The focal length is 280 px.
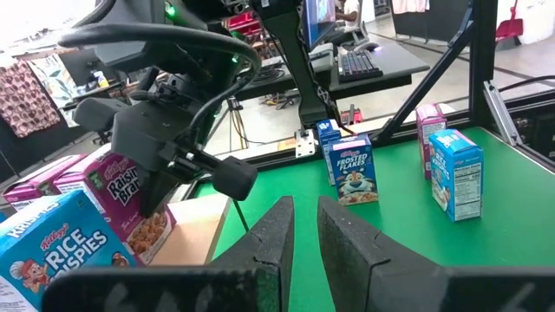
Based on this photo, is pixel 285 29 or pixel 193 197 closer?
pixel 285 29

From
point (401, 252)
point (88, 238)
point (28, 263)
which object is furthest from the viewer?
point (88, 238)

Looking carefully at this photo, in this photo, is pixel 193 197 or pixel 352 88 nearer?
pixel 193 197

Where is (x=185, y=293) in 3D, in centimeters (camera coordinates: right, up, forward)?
(-1.2, -1.7, 3.6)

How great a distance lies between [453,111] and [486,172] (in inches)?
10.40

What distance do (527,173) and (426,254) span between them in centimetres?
25.7

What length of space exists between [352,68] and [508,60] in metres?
3.268

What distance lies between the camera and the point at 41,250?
7.25 inches

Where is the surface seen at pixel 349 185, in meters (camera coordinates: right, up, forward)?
(0.126, -0.050, 0.514)

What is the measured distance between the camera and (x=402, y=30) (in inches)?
203.15

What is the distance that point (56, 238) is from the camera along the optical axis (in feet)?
0.639

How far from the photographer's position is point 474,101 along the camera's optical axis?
630 millimetres

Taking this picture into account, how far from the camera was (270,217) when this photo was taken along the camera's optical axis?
0.274 feet

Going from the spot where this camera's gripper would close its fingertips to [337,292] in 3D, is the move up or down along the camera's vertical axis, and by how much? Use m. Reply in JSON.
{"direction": "down", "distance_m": 0.020}

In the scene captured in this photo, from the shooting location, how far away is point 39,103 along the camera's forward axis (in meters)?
4.496

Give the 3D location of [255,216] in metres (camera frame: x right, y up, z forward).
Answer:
(-0.051, -0.119, 0.582)

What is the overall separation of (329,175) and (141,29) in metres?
0.521

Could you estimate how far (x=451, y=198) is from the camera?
411 millimetres

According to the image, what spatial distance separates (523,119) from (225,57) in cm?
71.4

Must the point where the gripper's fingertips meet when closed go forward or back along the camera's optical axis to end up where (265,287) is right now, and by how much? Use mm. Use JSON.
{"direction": "back", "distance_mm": 69}

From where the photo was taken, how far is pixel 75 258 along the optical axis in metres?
0.205

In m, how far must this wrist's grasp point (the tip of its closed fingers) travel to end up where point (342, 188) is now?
0.423

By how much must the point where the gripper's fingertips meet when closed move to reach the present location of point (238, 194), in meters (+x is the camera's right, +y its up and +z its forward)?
(-0.050, -0.015, 0.158)

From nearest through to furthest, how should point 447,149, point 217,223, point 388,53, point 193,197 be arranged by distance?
1. point 217,223
2. point 447,149
3. point 193,197
4. point 388,53

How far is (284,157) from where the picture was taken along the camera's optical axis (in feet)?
2.513

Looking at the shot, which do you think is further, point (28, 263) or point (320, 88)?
point (320, 88)

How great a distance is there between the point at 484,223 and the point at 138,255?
0.472 metres
